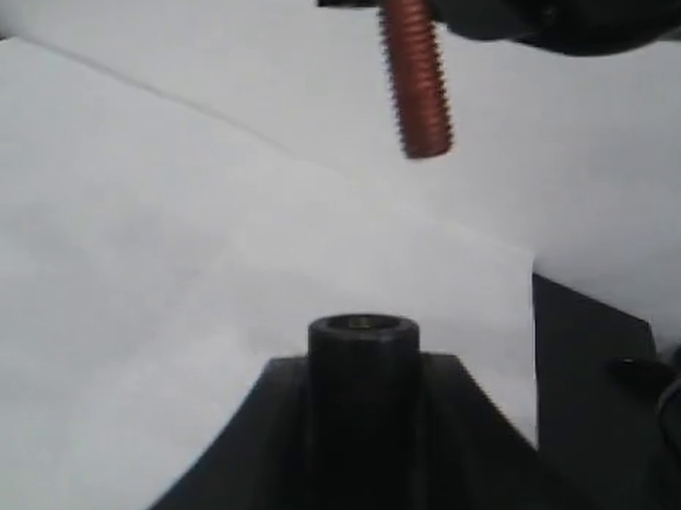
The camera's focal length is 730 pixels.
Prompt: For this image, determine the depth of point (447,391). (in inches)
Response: Looks like 4.0 inches.

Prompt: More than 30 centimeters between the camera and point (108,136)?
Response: Yes

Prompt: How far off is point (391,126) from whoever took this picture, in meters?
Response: It's 0.702 meters away.

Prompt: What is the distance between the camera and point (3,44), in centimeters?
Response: The camera is 74.1 centimeters from point (3,44).

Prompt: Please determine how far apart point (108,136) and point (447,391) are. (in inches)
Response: Somewhere around 24.9 inches.

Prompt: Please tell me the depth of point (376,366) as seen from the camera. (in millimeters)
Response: Estimated at 105 millimeters.

